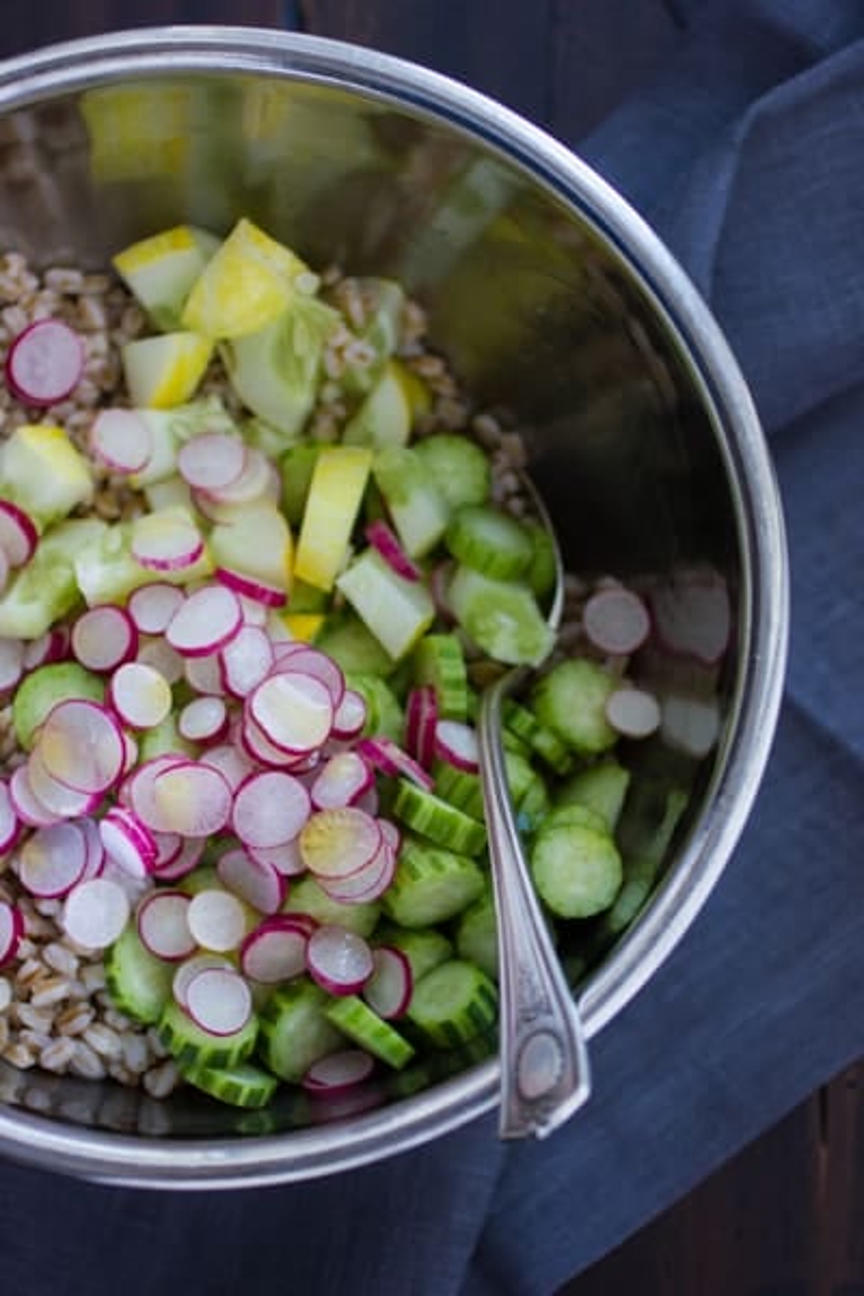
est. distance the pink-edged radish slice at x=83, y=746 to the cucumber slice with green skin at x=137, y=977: 0.076 metres
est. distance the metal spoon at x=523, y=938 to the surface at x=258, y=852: 0.103 metres
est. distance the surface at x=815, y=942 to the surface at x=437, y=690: 0.170 metres
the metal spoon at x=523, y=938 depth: 0.755 metres
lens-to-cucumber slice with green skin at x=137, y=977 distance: 0.824 metres
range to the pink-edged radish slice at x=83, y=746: 0.816 metres
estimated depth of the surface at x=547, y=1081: 0.701 metres
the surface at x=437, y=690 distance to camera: 0.848 metres
